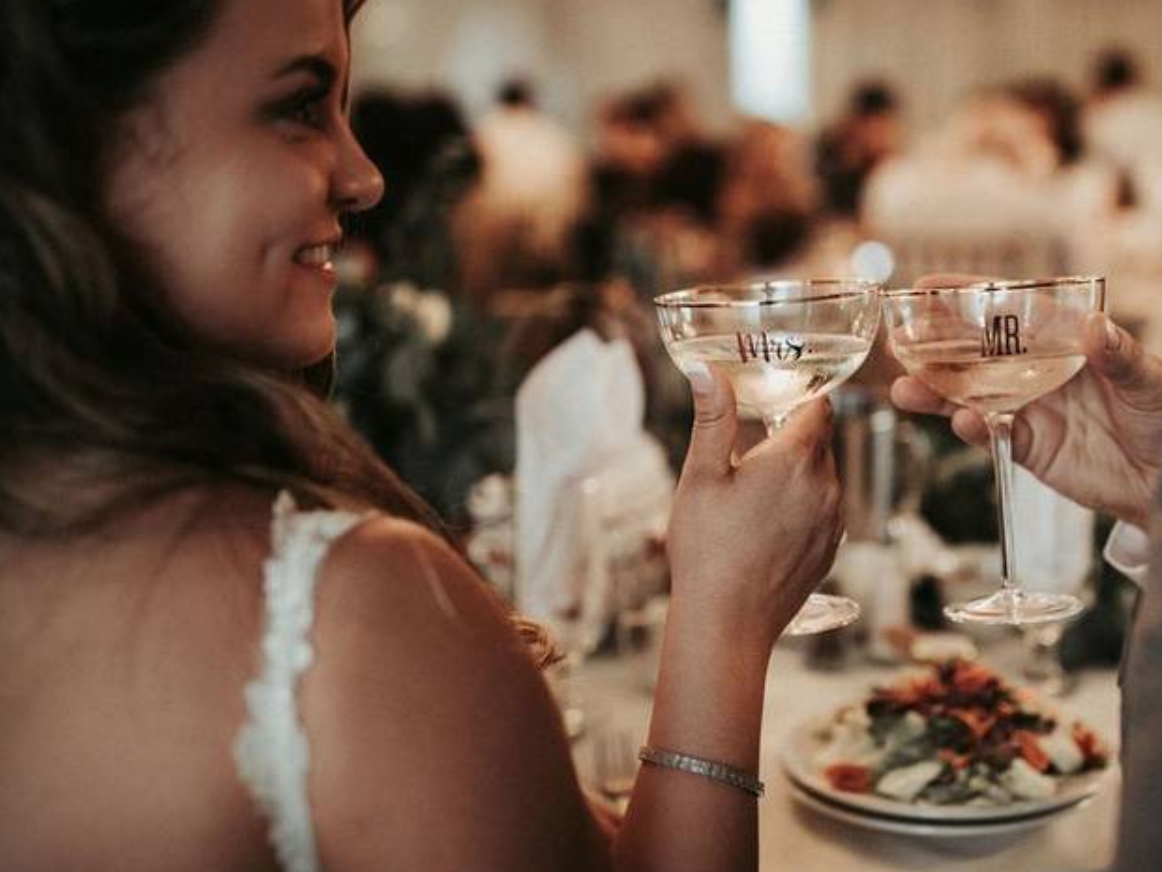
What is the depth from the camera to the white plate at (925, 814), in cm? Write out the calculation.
Edges: (784, 792), (1099, 793)
Real span across the view: about 31.5 cm
Apparent span = sqrt((1099 - 784)^2 + (793 - 792)^2) = 315 px
Focal length: about 1380 px
Distance from the camera = focal length * real span / apparent span = 1380 * 31.5 / 315 = 138.0 cm
